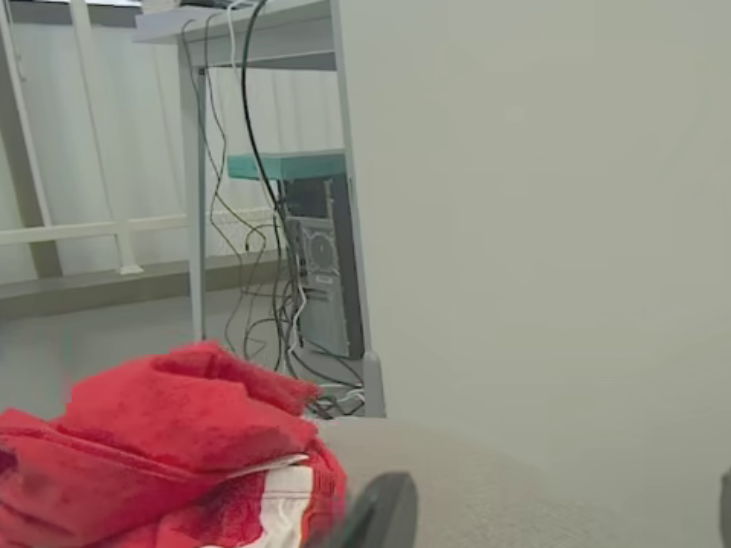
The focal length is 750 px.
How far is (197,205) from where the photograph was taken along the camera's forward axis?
180.3 centimetres

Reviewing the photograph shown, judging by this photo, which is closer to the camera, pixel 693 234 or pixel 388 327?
pixel 693 234

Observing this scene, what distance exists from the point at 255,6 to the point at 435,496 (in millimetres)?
1051

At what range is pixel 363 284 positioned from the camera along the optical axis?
3.794 feet

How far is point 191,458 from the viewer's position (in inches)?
14.09

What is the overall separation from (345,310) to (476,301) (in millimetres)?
798

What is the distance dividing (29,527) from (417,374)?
29.35 inches

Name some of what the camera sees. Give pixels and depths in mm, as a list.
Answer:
- garment (133, 489): 348 mm

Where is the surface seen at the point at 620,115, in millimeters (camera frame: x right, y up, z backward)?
(236, 152, -711)

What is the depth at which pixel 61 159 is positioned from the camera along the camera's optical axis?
97.25 inches

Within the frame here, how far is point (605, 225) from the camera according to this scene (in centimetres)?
73.8

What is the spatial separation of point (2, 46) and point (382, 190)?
5.444 feet

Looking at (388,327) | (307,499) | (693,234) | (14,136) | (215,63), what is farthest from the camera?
(14,136)

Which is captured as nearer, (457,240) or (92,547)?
(92,547)

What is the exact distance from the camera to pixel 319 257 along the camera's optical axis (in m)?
1.753

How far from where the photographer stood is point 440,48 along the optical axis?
935 millimetres

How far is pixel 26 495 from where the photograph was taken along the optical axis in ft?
1.173

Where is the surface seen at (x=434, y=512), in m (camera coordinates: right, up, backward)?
(0.037, -0.139, -0.434)
